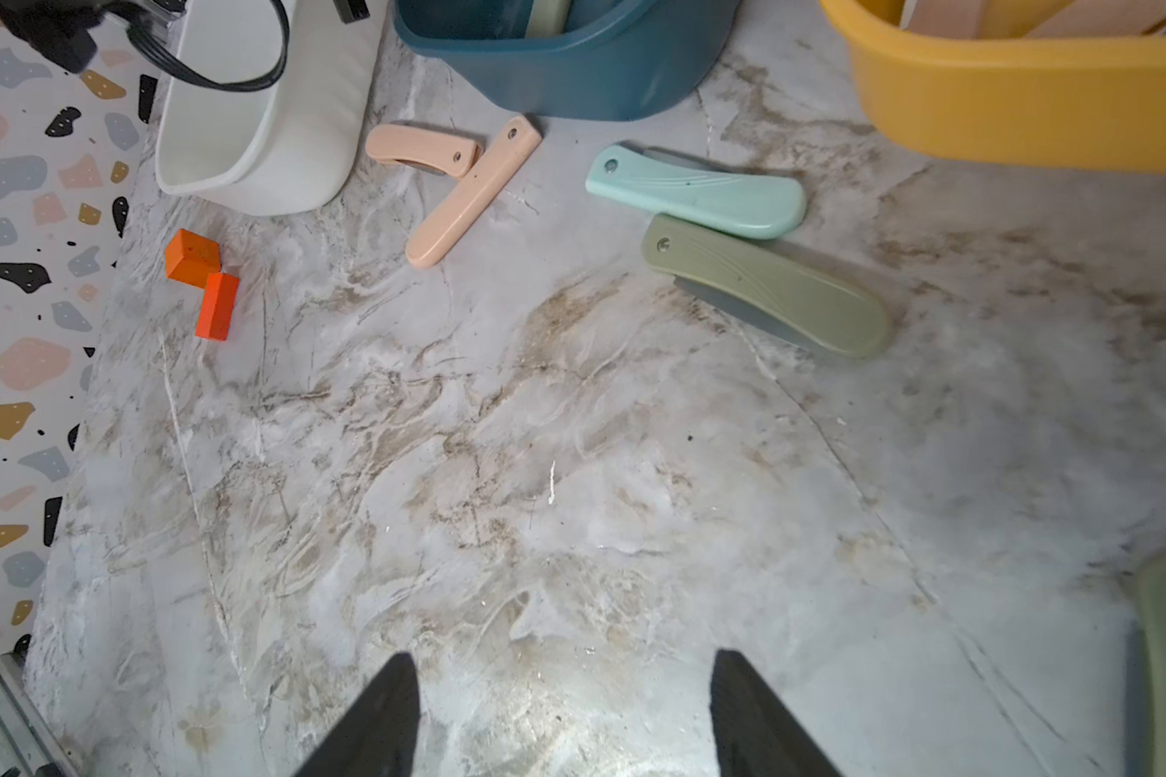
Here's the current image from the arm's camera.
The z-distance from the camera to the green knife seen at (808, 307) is 177 mm.
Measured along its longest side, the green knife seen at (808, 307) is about 98 mm.
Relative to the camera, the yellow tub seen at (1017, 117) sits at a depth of 131 mm.
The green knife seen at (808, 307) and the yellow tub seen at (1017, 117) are 68 mm apart.
